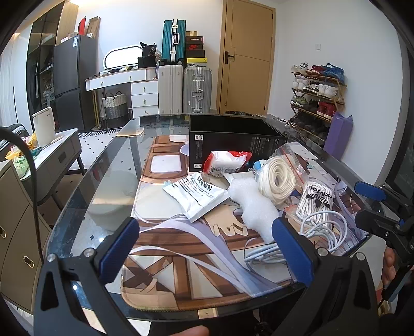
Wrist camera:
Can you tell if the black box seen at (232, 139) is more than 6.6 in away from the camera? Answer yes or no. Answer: Yes
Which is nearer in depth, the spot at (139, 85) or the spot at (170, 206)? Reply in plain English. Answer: The spot at (170, 206), I think.
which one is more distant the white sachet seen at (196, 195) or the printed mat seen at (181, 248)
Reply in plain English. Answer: The white sachet is further.
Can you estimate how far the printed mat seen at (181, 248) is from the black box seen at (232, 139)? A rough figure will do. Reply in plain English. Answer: ~7 in
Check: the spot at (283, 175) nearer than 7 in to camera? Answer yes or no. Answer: No
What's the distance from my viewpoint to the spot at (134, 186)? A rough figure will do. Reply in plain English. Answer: About 9 in from the camera.
